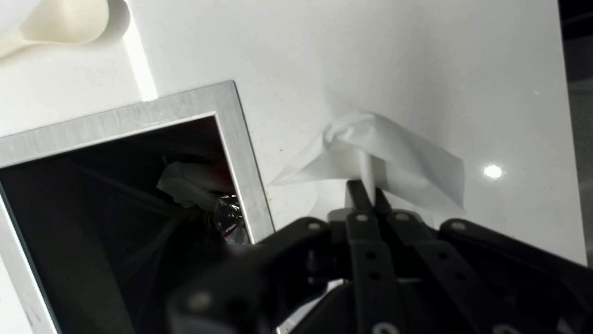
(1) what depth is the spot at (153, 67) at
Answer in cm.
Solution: Around 21.4 cm.
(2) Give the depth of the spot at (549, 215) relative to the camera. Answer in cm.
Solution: Around 22.9 cm.
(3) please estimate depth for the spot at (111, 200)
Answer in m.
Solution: Around 0.487 m.
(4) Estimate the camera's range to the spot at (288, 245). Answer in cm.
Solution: Around 10.8 cm.
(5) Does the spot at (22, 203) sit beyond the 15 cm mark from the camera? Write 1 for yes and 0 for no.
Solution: 1
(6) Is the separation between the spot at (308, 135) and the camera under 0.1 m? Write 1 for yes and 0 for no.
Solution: 0
